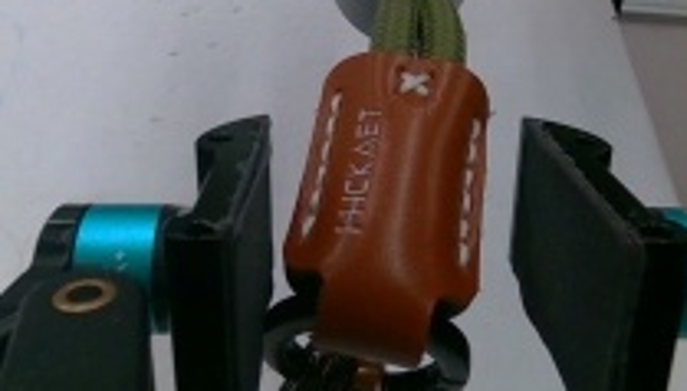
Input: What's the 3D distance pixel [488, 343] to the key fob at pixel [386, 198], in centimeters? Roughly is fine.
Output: 20
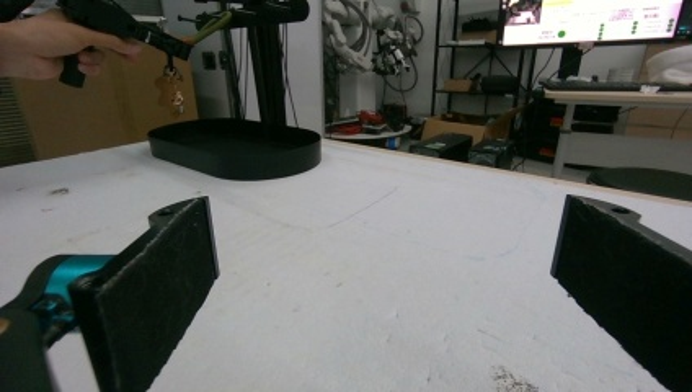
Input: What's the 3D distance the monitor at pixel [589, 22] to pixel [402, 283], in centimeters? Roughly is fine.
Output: 163
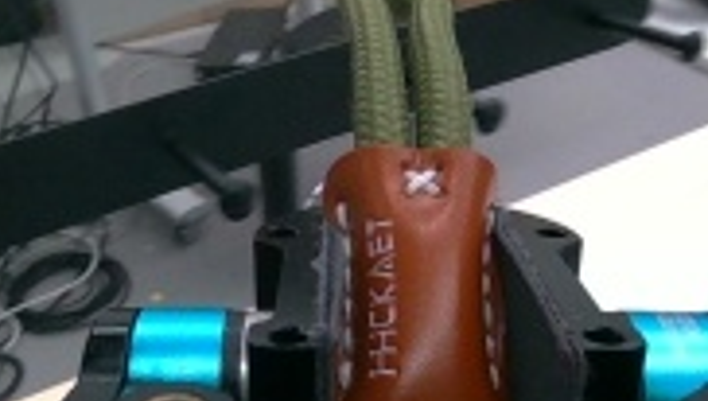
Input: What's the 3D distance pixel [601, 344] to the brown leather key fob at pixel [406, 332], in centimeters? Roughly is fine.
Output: 2
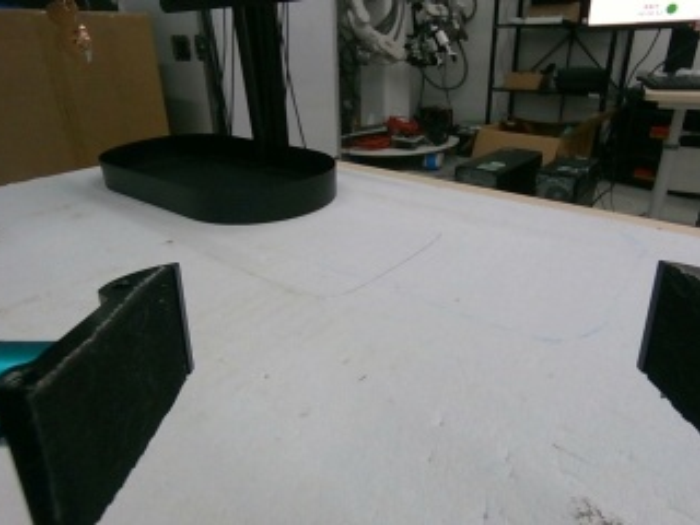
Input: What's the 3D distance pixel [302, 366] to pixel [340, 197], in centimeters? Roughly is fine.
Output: 26
